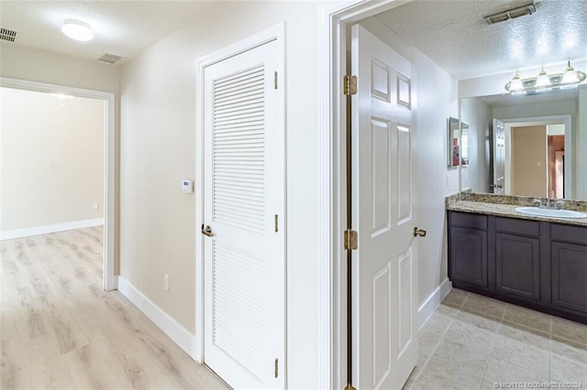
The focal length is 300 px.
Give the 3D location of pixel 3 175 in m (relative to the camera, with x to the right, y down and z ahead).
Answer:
(-5.26, -0.36, 5.41)

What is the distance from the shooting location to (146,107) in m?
2.73

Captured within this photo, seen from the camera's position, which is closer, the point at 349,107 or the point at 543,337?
the point at 349,107

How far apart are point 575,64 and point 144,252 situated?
14.2 feet

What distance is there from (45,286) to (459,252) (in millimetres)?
4649

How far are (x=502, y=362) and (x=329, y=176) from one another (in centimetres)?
197

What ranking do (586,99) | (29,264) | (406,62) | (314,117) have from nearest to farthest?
(314,117)
(406,62)
(586,99)
(29,264)

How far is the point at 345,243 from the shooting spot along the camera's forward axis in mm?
1387

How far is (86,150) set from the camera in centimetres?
639

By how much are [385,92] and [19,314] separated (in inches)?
145

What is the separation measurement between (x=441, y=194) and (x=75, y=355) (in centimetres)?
340

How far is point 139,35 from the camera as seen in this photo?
2.39 metres

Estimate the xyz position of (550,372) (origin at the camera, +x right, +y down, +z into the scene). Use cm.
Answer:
(172, 119, 200)

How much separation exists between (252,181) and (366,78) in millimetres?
806

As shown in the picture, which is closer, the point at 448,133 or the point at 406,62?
the point at 406,62

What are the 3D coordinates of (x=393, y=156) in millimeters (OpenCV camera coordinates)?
(562, -218, 1672)

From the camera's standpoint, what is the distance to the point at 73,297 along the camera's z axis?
124 inches

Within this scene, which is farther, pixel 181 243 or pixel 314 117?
pixel 181 243

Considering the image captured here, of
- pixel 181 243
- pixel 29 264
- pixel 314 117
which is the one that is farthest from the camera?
pixel 29 264

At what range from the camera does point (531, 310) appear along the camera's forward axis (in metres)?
2.83

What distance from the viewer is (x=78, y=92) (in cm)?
298

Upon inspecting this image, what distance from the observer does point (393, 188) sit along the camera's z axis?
5.49 feet

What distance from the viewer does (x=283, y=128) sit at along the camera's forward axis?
1.50 m
